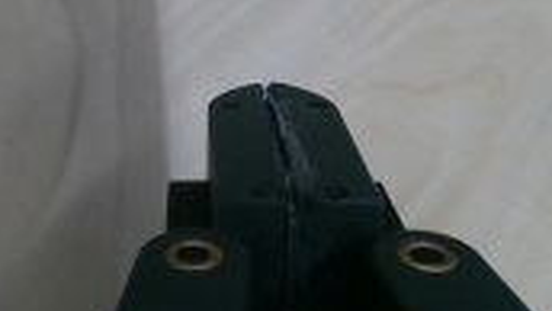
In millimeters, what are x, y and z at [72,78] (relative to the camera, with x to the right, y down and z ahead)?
(-46, -17, 152)

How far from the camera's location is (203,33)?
0.173 meters

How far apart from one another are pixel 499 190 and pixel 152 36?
0.089 m

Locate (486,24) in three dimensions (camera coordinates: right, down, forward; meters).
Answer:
(0.055, -0.035, 0.187)

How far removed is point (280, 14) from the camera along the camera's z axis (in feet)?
0.589

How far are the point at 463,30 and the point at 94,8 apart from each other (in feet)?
0.312

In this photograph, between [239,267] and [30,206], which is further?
[30,206]

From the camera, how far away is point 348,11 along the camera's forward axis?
0.183 meters

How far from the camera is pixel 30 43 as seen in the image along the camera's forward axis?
0.496 ft

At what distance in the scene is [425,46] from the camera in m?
0.181

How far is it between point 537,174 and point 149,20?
0.328ft

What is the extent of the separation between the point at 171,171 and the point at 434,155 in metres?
0.062

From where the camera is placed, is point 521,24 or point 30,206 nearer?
point 30,206

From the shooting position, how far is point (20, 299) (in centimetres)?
12.5

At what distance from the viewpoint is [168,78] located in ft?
0.545

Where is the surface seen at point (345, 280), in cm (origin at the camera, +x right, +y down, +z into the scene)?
(0.7, 1.4, 7.9)

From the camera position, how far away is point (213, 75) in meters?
0.169

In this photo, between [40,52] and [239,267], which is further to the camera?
[40,52]

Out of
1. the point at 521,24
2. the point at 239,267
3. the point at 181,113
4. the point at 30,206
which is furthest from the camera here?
the point at 521,24

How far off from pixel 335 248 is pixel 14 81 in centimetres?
9.8

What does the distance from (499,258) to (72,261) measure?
0.091 metres

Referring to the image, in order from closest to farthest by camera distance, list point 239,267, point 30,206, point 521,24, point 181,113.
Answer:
point 239,267, point 30,206, point 181,113, point 521,24

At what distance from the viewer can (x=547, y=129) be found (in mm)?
175
